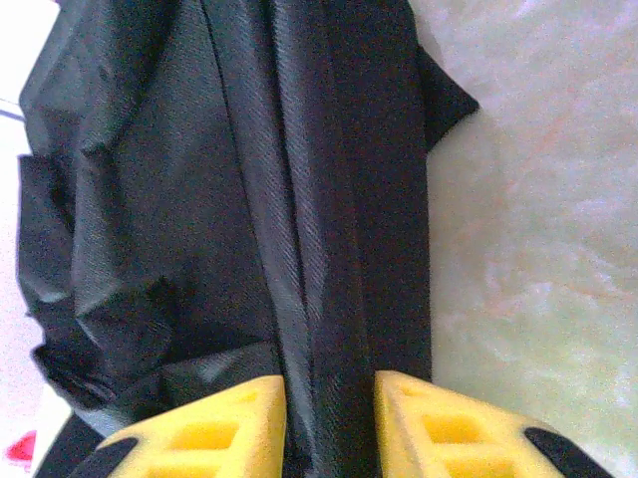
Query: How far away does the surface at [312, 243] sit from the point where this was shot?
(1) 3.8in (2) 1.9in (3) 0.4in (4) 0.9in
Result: 1
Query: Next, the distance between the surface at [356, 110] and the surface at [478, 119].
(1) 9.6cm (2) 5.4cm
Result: 2
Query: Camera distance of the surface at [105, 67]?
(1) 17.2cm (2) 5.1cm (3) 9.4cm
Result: 1
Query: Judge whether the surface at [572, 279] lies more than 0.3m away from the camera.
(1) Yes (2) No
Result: 2
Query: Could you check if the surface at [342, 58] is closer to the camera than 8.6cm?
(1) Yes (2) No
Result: 2
